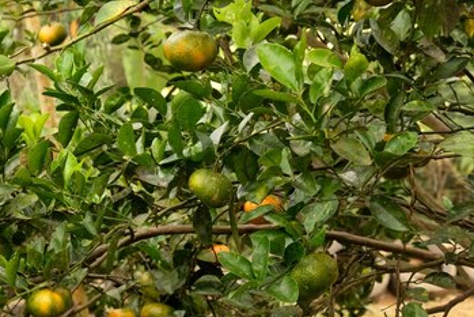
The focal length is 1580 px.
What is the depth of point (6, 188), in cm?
183.1
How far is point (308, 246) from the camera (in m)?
1.609
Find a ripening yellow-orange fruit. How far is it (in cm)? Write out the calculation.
Location: (190, 51)
Edges: (162, 49), (216, 51)
Apparent size = sqrt((216 - 162)**2 + (51 - 49)**2) = 54 px
True size ~ 6.0 cm
Distance = focal length * true size / apparent size = 1580 * 6.0 / 54 = 175.6 cm
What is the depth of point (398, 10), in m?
1.814
